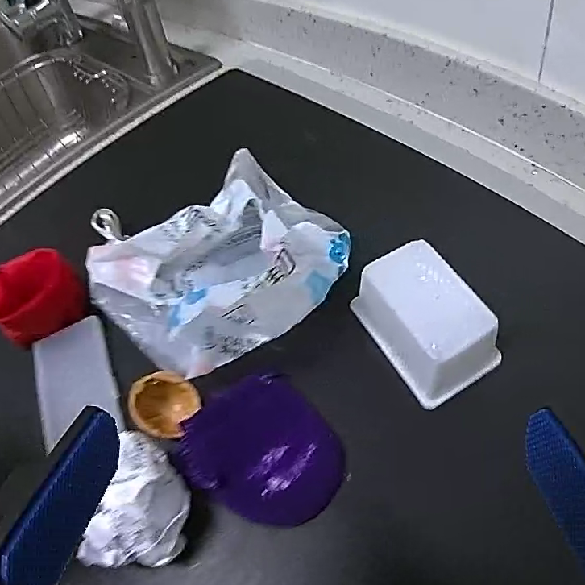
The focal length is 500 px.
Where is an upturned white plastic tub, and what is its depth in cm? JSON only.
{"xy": [427, 318], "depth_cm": 23.3}
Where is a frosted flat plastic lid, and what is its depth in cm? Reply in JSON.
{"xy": [74, 367], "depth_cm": 26.5}
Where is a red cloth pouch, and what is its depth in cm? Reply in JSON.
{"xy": [32, 294], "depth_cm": 26.0}
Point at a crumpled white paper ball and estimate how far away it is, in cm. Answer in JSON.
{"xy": [137, 508], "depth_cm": 18.2}
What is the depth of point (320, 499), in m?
0.217
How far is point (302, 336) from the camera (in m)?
0.276
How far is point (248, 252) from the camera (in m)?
0.269
